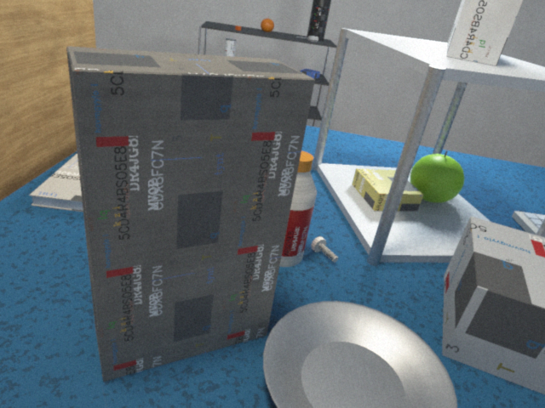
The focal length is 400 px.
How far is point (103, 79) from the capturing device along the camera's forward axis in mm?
206

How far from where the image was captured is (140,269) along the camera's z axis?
0.274m

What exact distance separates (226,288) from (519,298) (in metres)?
0.244

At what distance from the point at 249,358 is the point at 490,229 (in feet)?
0.957

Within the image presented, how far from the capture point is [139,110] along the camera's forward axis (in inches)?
8.72

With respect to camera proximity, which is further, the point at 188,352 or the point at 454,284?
the point at 454,284

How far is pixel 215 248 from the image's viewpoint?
0.967 feet

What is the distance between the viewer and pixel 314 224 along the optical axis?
0.563 metres

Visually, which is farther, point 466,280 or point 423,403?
point 466,280

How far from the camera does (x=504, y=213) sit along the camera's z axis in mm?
682

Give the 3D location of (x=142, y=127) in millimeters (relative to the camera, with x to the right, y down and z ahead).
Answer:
(-73, -43, 227)

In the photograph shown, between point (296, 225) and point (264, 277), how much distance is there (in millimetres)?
120

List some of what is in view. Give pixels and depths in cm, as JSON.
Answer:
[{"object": "bolt", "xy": [320, 246], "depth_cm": 49.7}, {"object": "box", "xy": [379, 188], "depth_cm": 60.0}]

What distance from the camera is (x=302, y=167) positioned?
42.1 cm

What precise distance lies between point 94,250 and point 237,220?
9.5 cm

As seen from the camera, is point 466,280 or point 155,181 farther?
point 466,280

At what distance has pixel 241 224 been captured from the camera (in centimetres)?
29.5

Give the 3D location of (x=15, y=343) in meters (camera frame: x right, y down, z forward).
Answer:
(-0.211, 0.115, 0.331)
